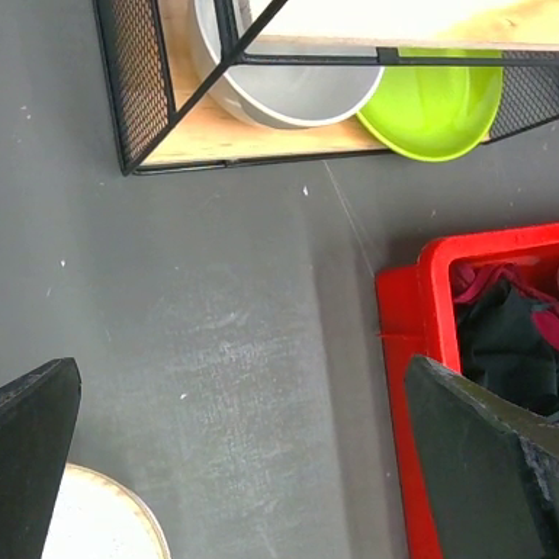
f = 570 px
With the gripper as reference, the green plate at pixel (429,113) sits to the right.
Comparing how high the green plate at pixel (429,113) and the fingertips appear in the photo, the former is higher.
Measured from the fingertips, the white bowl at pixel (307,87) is 24.1cm away.
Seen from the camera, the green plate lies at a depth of 41.2cm.
